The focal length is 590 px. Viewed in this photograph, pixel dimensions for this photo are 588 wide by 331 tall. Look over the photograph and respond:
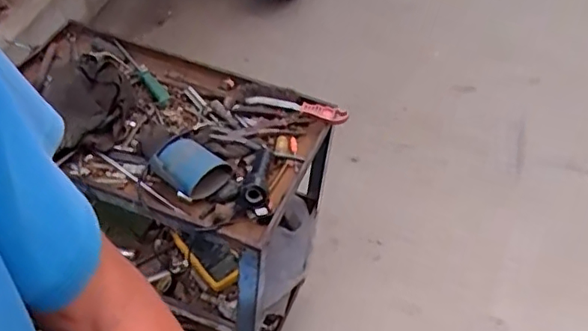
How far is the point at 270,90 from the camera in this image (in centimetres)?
121.4

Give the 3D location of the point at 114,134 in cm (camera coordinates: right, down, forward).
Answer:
(-33.7, -5.8, 110.1)

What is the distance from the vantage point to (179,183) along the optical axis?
99.2cm

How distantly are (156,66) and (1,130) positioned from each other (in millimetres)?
971

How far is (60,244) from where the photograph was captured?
13.64 inches

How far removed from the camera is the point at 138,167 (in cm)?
106.7

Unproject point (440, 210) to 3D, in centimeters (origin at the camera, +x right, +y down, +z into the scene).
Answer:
(47.2, 14.6, 189.2)

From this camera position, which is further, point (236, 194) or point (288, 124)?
point (288, 124)

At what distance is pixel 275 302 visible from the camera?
4.083ft

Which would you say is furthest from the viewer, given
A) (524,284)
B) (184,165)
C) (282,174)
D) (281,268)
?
(524,284)

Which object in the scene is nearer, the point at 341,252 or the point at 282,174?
the point at 282,174

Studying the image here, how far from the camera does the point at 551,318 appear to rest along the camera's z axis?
201.5 cm

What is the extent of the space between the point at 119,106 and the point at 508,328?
1.302m

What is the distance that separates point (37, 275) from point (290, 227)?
102.8 centimetres

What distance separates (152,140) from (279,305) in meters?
0.454

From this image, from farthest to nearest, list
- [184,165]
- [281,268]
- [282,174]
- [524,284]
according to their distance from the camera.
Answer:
[524,284]
[281,268]
[282,174]
[184,165]

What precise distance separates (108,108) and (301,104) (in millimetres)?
373

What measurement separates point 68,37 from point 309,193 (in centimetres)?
64.7

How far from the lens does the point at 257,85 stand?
1226 mm

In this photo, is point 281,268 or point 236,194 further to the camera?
point 281,268

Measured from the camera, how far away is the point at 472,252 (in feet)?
6.067

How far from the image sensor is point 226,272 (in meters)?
1.243

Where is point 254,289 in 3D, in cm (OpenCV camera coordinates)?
(-7.1, 22.1, 104.6)
